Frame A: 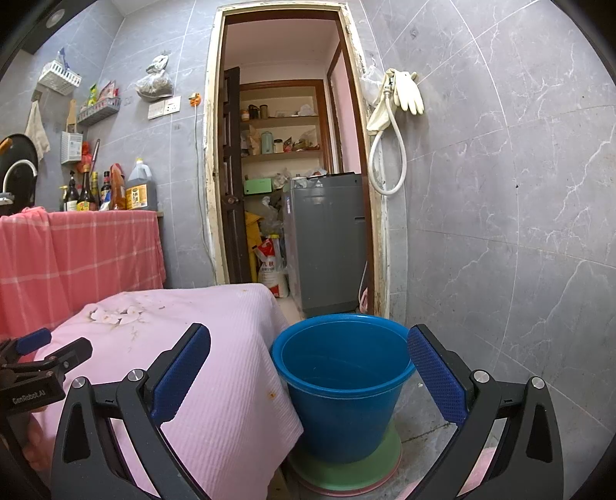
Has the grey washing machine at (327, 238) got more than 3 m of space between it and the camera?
no
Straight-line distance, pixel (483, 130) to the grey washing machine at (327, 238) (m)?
1.006 m
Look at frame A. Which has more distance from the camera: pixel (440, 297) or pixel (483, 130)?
pixel (440, 297)
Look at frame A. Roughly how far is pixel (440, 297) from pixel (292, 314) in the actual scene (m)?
1.001 m
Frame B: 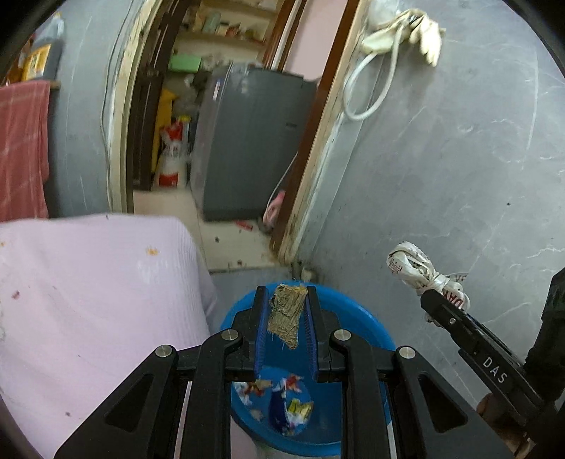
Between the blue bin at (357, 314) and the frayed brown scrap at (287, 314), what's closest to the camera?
the frayed brown scrap
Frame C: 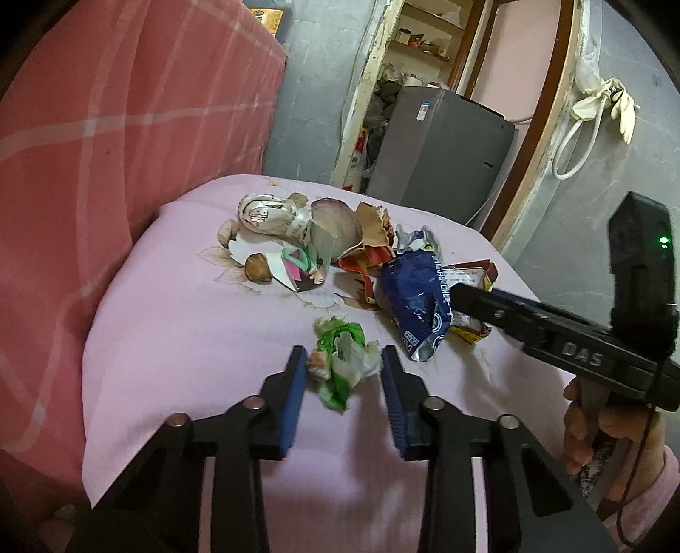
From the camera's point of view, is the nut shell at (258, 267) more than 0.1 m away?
yes
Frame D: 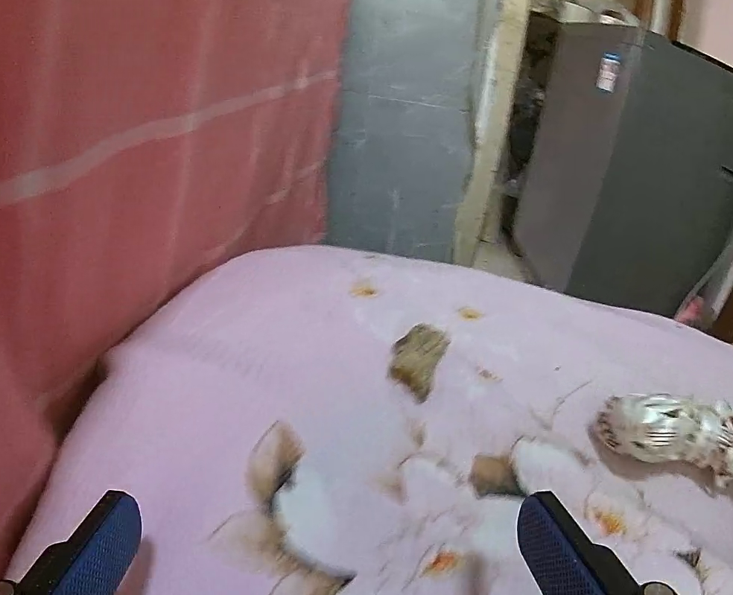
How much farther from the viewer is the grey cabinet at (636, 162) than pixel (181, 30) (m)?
0.776 m
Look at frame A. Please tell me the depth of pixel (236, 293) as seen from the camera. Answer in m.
0.463 m
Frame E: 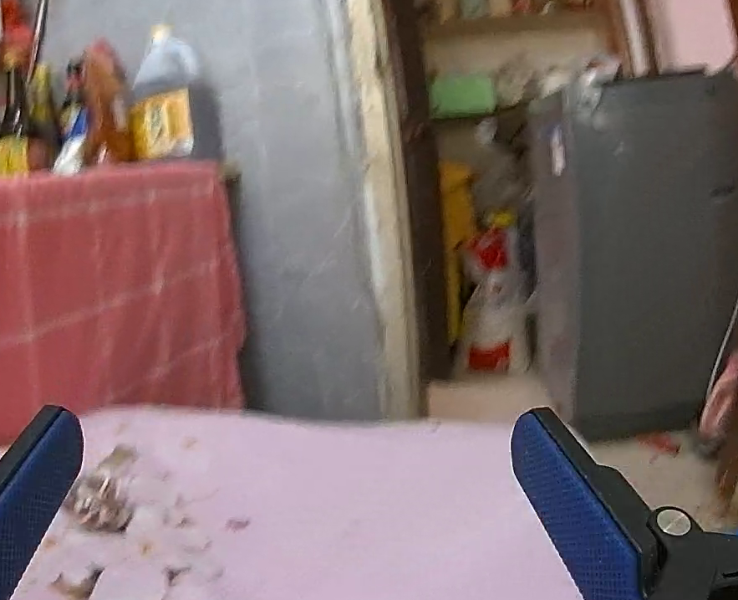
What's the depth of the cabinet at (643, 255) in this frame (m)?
1.030 m
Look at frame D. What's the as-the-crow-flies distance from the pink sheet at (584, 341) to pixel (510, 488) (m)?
0.138 m
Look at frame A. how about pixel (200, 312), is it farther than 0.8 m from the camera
no
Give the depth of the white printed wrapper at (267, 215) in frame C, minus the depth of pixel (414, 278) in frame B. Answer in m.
0.044 m
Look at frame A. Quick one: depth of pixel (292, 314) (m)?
1.543 m
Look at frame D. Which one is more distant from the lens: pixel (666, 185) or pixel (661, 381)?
pixel (666, 185)
